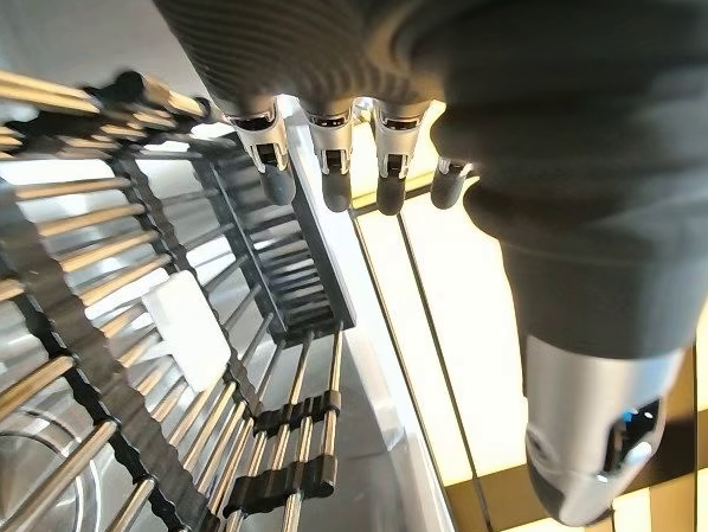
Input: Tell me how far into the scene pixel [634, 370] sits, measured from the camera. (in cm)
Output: 5.5 centimeters from the camera.
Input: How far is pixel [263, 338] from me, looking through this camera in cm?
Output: It's 30.5 centimeters away.
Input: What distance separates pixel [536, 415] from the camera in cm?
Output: Around 6.8 centimeters.
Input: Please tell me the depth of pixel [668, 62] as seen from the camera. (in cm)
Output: It's roughly 3.9 centimeters from the lens.
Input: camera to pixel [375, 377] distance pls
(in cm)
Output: 38.3 centimeters, roughly.
